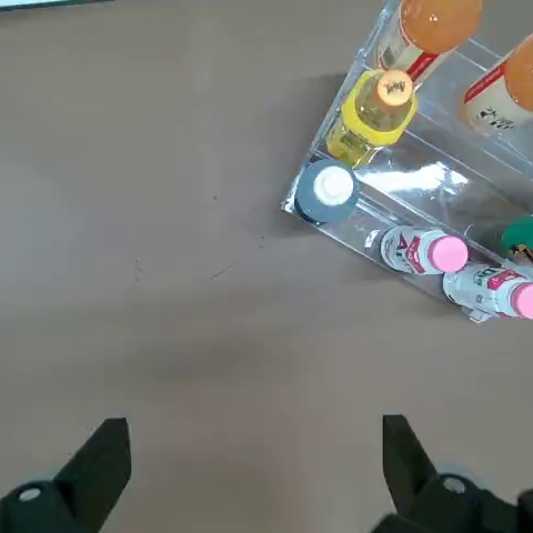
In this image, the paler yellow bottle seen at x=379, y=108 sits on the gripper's right.
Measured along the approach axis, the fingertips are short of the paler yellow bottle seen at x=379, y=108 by 21.6 centimeters.
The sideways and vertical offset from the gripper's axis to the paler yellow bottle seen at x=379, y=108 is 8.6 centimeters to the right and 16.2 centimeters up.
